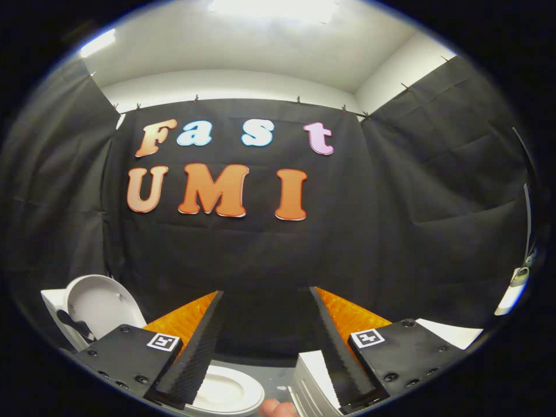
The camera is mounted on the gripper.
1. Check whether the distance from the camera to the spot at pixel (165,261) exceeds 80 inches.
No.
2. Check whether the distance from the camera to the spot at pixel (164,184) exceeds 20 inches.
Yes.
3. Check whether the distance from the camera to the spot at pixel (175,223) exceeds 20 inches.
Yes.
4. Check whether the distance from the camera to the spot at pixel (124,160) exceeds 20 inches.
Yes.
5. Check whether the distance from the camera to the spot at pixel (168,196) exceeds 30 inches.
Yes.
6. Check whether the distance from the camera to the spot at pixel (278,94) exceeds 20 inches.
Yes.
7. What depth does the camera see the spot at pixel (311,156) at? Give it in inches. Round it.
The depth is 46 inches.
